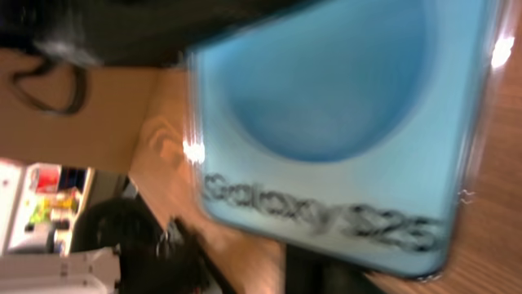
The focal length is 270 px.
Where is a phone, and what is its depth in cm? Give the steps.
Pixel: (336, 100)
Edges: (191, 83), (469, 142)
Size in pixels = sqrt((469 - 191)^2 + (142 - 83)^2) = 284 px
Physical size: about 6.9 cm
Depth = focal length * physical size / size in pixels = 270 * 6.9 / 284 = 6.6 cm
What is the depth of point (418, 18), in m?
0.051
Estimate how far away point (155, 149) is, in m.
0.761
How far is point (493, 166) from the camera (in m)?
0.220
